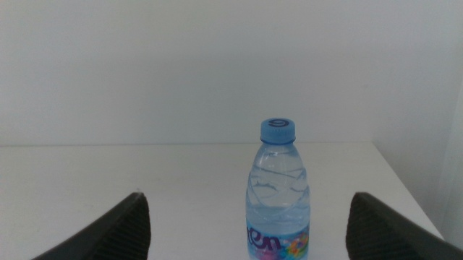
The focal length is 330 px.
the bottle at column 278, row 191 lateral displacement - 3.8 centimetres right
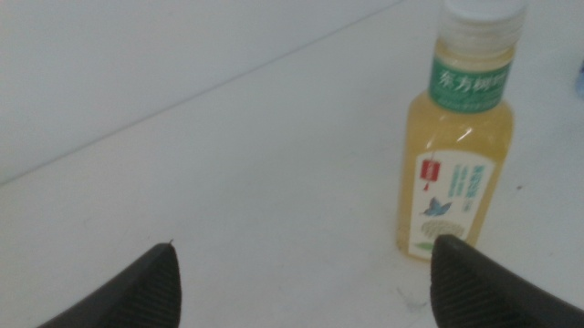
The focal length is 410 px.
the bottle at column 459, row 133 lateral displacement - 9.4 centimetres right
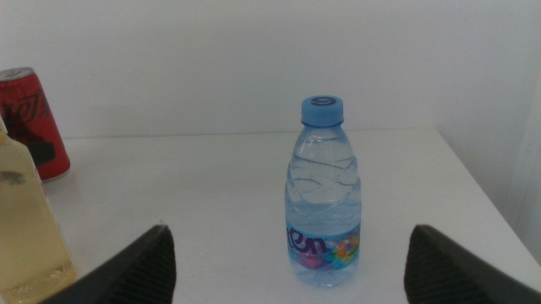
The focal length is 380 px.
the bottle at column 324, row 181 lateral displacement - 3.5 centimetres right
